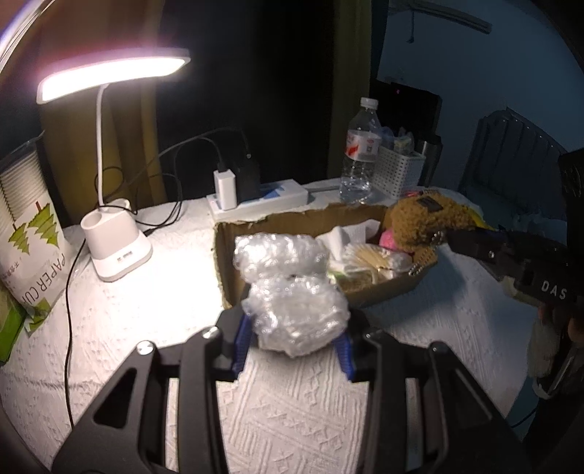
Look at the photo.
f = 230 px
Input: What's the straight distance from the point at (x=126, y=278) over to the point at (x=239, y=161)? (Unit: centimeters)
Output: About 26.0 cm
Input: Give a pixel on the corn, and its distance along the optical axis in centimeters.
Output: Not in this picture
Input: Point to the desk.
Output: (x=292, y=401)
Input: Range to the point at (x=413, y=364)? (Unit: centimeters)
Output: About 6.2 cm
